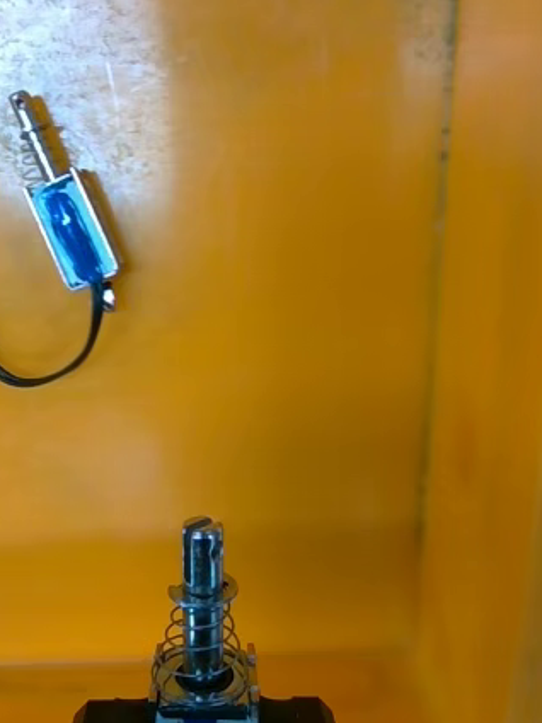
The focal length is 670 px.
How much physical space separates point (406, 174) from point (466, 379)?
0.199ft

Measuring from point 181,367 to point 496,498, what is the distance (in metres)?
0.098

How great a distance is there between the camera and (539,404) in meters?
0.153

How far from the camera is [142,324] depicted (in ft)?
0.667

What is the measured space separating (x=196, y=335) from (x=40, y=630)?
126 mm

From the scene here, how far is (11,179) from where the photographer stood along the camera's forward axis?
0.188 m

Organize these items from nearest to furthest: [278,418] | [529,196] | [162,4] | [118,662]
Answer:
1. [529,196]
2. [162,4]
3. [278,418]
4. [118,662]

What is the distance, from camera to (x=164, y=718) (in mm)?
88

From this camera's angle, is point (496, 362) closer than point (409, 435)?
Yes

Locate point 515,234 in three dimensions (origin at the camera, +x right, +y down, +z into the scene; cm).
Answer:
(5.6, -2.9, 16.2)

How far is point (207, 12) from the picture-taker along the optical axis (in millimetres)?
180

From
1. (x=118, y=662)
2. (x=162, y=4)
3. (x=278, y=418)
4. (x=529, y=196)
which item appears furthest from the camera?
(x=118, y=662)

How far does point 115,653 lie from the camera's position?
9.38 inches

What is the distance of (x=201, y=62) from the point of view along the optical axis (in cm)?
18.4

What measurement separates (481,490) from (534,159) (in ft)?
0.284

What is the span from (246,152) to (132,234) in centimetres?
4.0

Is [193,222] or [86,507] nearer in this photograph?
[193,222]

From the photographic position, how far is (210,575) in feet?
0.304

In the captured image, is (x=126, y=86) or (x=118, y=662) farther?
(x=118, y=662)

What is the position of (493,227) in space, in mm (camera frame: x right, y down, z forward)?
(55, -33, 174)

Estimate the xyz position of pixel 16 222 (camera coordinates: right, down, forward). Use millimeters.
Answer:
(-74, -40, 191)

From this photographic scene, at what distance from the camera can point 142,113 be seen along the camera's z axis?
18.6cm

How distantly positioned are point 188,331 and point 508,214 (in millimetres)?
94
